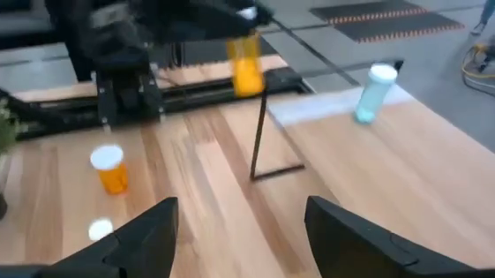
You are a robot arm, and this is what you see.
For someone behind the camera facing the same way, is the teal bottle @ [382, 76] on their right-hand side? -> yes
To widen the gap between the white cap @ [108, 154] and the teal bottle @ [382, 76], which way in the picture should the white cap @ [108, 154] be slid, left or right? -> left
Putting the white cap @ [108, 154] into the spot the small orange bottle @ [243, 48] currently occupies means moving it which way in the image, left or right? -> right
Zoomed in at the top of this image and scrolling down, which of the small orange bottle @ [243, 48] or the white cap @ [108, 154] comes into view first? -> the small orange bottle
